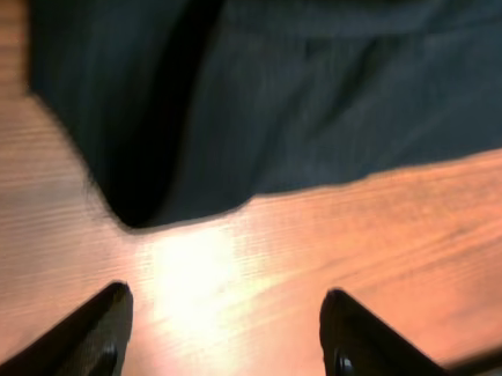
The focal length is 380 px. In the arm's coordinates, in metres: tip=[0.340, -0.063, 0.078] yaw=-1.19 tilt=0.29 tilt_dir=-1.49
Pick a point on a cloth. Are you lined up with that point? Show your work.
Cloth: pixel (242, 79)
Going straight down, the gripper lands at: (173, 147)
Gap right in the image ≈ 0.031 m
Gap up in the image ≈ 0.029 m
Image right, in the arm's axes = (cos(yaw), sin(yaw)) = (cos(-1.19), sin(-1.19)) = (0.372, -0.928)
Image up, in the arm's axes = (-sin(yaw), cos(yaw)) = (0.928, 0.372)
Move = gap right × image right + gap up × image up = 0.031 × (0.372, -0.928) + 0.029 × (0.928, 0.372) = (0.038, -0.018) m
New position = tip + move = (0.340, -0.063) + (0.038, -0.018) = (0.378, -0.081) m
Distance to move = √(0.038² + (-0.018)²) = 0.042 m
Lined up (within 0.02 m)? 0.042 ≥ 0.02, so no
